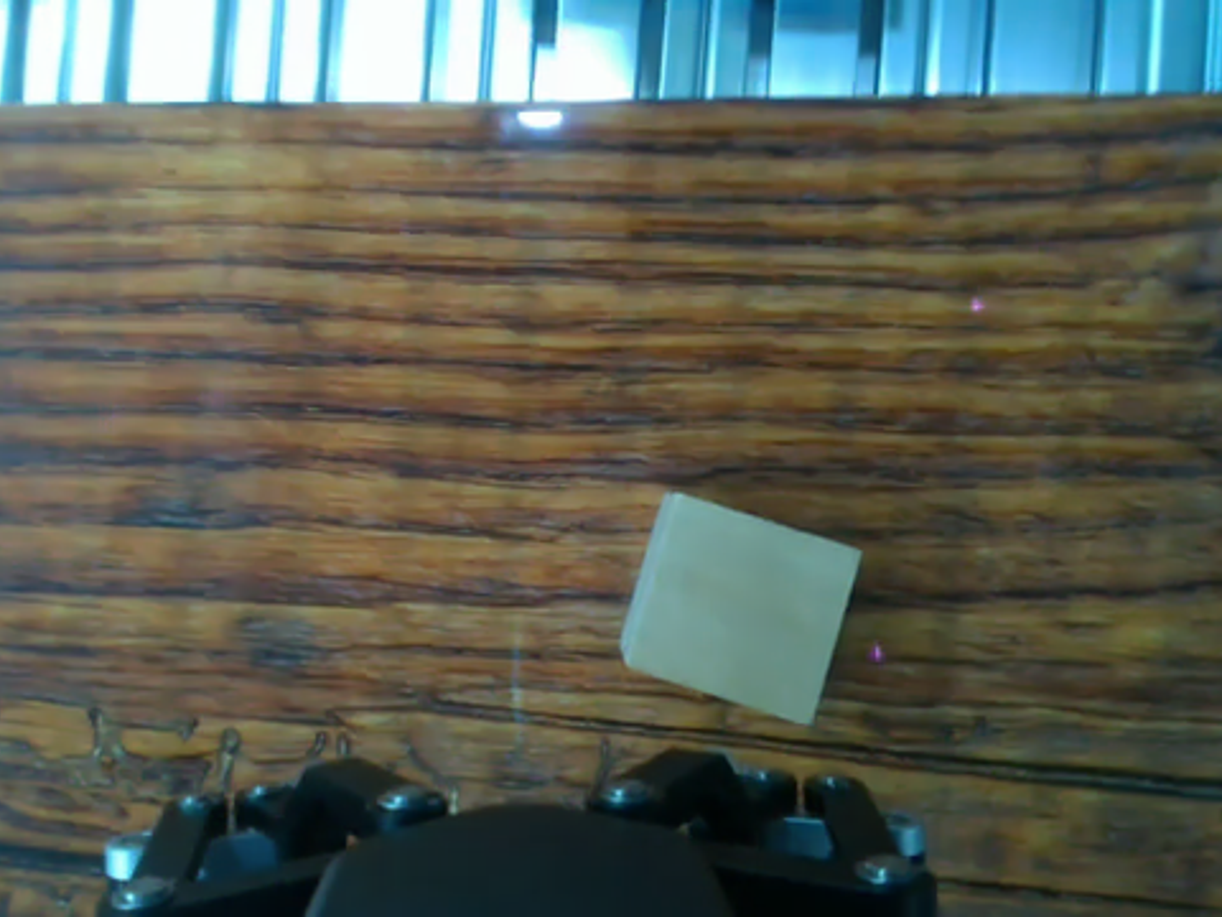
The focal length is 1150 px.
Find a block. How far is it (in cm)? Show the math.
Location: (742, 594)
Endpoints: (641, 576), (835, 638)
Span in pixels = √((835 - 641)² + (638 - 576)²) = 204 px
True span ≈ 6.4 cm
Distance = focal length · true span / span in pixels = 1150 · 6.4 / 204 = 36.1 cm
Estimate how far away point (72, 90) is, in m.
0.440
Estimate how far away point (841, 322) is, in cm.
42.3
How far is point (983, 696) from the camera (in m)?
0.419
